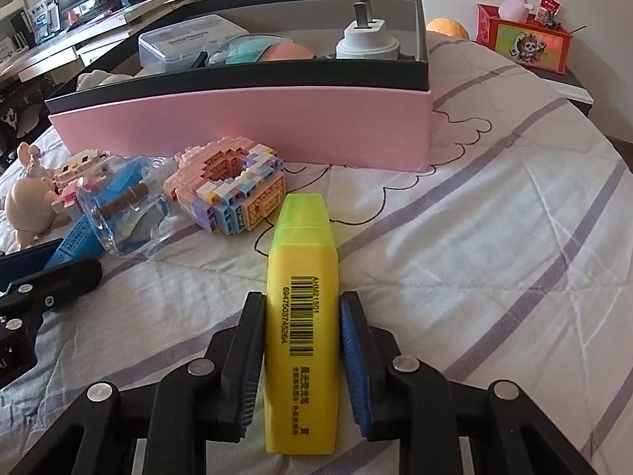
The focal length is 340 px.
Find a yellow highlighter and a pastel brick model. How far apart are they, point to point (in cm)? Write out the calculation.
Yellow highlighter: pixel (301, 357), depth: about 9.8 cm
Pastel brick model: pixel (228, 183), depth: about 14.7 cm
Gap across the image: about 6.6 cm
Depth gap = 14.7 - 9.8 = 4.9 cm
Total distance = sqrt(gap across the image^2 + depth gap^2) = sqrt(6.6^2 + 4.9^2) = 8.2 cm
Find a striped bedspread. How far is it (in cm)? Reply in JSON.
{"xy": [521, 260], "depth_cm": 11.7}
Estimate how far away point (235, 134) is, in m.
0.18
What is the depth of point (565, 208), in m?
0.13
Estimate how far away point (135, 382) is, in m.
0.11
